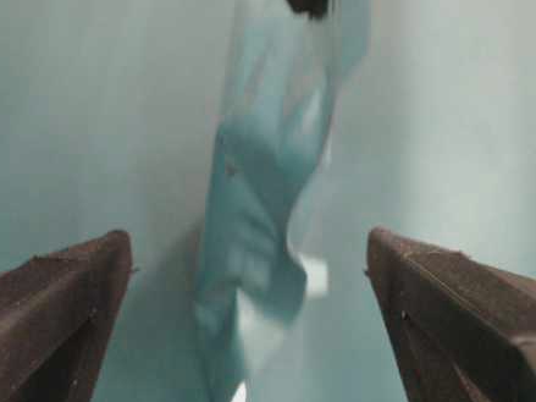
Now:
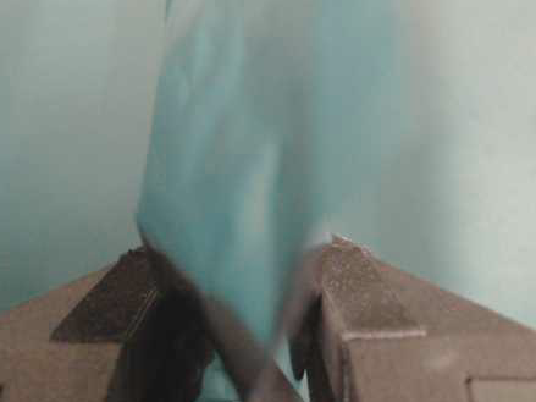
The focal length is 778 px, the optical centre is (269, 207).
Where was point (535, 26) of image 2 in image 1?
[490, 101]
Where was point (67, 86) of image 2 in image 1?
[146, 105]
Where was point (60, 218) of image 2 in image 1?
[138, 197]
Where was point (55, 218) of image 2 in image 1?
[134, 197]
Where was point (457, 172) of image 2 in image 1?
[424, 198]
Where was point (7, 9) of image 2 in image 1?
[103, 44]
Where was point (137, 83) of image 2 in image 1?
[197, 109]
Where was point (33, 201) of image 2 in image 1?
[119, 183]
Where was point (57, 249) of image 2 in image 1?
[135, 219]
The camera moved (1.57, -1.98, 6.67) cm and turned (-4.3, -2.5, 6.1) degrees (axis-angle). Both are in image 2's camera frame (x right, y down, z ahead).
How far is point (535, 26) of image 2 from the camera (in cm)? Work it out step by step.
Same point in image 1: (490, 101)
Lens distortion: small
With the camera's turn undone = (490, 101) rotated by (4.3, 2.5, -6.1) degrees = (515, 14)
Shift in x = 515 - 535 = -20 px
Pixels from centre = 515 - 269 = 246 px
Depth = (focal length · move right - pixels from centre · move ahead) / shift = (778 · 1.57 - 246 · 6.67) / (-20) = (1221.46 - 1640.82) / (-20) = -419.36 / (-20) = 21.0 cm
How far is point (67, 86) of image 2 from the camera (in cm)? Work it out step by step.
Same point in image 1: (146, 105)
Lens distortion: small
With the camera's turn undone = (146, 105) rotated by (4.3, 2.5, -6.1) degrees = (166, 58)
Shift in x = 166 - 67 = 99 px
Pixels from centre = 166 - 269 = -103 px
Depth = (focal length · move right - pixels from centre · move ahead) / shift = (778 · 1.57 - (-103) · 6.67) / 99 = (1221.46 - (-687.01)) / 99 = 1908.47 / 99 = 19.3 cm
